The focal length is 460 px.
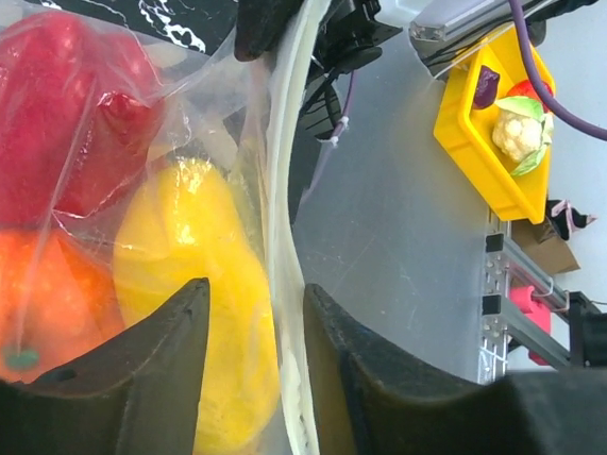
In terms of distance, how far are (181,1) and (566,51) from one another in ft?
8.83

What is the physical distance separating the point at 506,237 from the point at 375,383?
2.572 ft

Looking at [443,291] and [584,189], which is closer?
[443,291]

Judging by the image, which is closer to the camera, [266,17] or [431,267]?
[266,17]

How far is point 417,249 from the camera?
0.63m

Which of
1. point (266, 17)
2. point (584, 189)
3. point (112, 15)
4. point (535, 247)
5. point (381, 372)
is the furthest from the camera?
point (584, 189)

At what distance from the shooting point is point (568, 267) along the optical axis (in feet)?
6.95

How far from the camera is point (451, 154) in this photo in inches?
28.96

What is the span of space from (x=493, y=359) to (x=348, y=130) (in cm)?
42.1

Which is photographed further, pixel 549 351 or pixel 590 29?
pixel 590 29

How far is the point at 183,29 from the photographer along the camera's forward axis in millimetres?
433

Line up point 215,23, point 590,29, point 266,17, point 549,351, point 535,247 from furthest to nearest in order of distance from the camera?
point 590,29
point 535,247
point 549,351
point 215,23
point 266,17

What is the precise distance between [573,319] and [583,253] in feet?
4.80

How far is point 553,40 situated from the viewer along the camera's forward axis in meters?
2.64

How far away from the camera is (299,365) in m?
0.16

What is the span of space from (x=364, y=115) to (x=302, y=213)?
19.1 cm

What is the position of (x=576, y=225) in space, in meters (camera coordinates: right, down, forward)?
(1.200, -0.006, 2.134)

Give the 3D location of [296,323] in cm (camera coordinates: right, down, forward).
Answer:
(-0.3, 3.2, 15.2)

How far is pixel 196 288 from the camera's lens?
13.0 cm

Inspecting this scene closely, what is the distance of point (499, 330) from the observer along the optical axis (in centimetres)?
73.6

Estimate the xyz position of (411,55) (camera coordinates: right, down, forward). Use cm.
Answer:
(16.6, -26.5, 73.1)

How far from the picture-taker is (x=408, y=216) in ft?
2.08

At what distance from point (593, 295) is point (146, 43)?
7.216 feet
